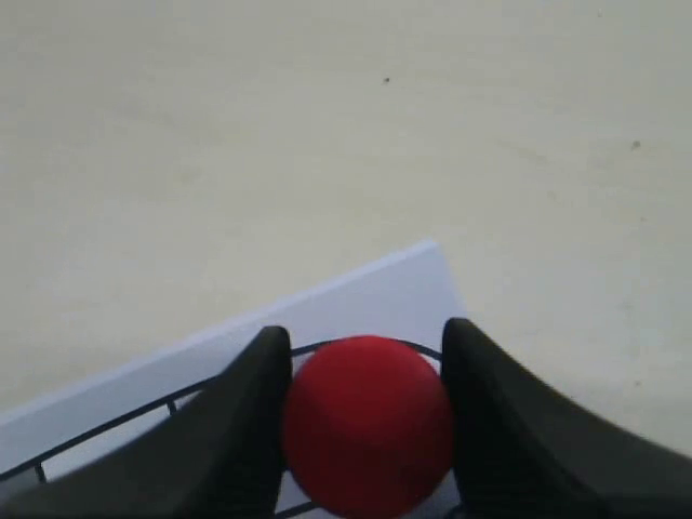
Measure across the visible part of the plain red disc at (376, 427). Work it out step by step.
True size ≈ 3.2 cm
Opposite edges: (283, 427), (452, 427)
Size in pixels = 452 - 283 = 169 px
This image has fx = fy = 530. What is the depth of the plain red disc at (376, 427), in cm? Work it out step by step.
Distance = focal length · true size / size in pixels = 530 · 3.2 / 169 = 10.0 cm
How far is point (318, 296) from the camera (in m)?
0.185
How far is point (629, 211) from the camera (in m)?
0.190
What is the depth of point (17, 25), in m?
0.225
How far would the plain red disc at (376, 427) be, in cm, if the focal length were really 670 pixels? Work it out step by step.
Distance = focal length · true size / size in pixels = 670 · 3.2 / 169 = 12.7 cm
